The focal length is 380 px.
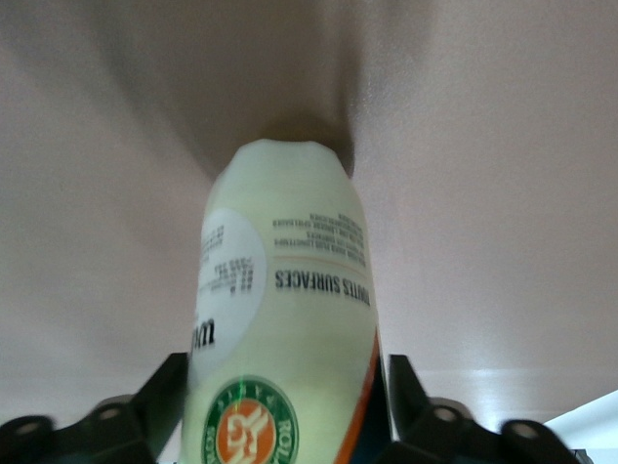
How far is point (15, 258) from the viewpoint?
0.833 ft

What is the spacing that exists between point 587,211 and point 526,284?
0.088 meters

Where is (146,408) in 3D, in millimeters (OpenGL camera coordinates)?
(-50, -54, -116)

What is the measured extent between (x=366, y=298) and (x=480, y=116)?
0.099 m

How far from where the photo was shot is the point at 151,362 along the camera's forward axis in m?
0.423

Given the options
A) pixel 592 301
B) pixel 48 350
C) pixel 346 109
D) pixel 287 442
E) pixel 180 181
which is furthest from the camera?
pixel 48 350

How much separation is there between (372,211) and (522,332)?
0.842ft

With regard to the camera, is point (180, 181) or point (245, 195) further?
point (180, 181)

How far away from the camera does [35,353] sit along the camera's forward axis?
39.6 cm

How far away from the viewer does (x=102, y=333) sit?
35.8 cm

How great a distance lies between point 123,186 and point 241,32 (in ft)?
0.355

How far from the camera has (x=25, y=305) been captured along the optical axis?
30.8 centimetres

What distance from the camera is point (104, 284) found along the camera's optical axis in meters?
0.283

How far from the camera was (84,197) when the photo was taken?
208 millimetres

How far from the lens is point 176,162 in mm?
189

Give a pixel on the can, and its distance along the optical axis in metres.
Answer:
[286,290], 0.122 metres

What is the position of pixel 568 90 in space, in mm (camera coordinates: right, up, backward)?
(110, 60, -158)

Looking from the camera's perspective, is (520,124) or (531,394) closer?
(520,124)
